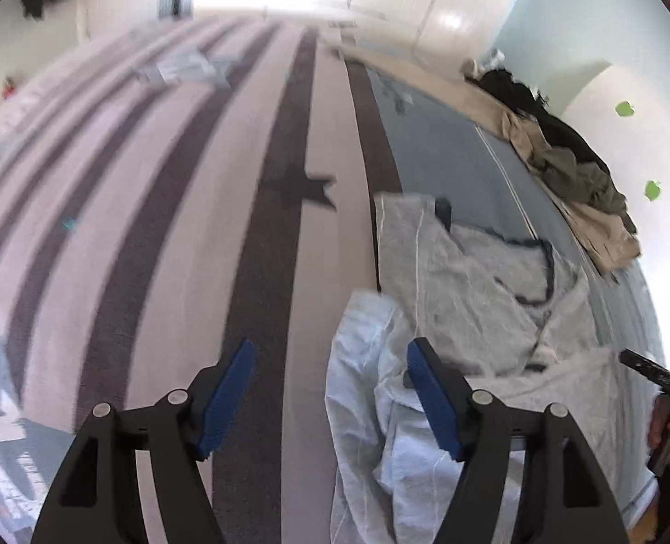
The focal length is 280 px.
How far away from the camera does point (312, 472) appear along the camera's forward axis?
139 mm

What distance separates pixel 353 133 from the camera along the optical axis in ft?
1.027

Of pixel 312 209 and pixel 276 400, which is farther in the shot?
pixel 312 209

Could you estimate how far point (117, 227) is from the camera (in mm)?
181

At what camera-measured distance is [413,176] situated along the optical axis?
0.306 m

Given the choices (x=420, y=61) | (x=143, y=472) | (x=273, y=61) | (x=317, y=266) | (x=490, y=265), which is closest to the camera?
(x=143, y=472)

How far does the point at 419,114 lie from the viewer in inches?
16.25

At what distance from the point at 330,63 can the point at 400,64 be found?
0.602 feet

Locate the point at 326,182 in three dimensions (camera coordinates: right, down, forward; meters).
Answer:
(-0.008, -0.083, 0.256)

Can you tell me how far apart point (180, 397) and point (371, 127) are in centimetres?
36.2

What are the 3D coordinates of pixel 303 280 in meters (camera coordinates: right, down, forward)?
(-0.023, 0.006, 0.201)

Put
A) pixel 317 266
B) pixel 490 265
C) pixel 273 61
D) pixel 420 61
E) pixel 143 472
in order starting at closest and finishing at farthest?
pixel 143 472 < pixel 317 266 < pixel 490 265 < pixel 273 61 < pixel 420 61

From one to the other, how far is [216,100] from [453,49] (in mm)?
1471

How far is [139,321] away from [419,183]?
0.987ft

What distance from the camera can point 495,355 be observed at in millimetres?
193

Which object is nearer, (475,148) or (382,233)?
(382,233)

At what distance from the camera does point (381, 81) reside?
44.2 cm

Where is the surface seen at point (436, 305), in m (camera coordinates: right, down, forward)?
(0.074, 0.025, 0.198)

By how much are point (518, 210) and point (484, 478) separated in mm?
419

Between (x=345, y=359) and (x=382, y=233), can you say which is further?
(x=382, y=233)

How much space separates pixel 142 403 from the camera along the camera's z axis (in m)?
0.132

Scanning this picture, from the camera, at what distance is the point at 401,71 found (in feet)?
1.598

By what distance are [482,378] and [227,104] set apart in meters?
0.390
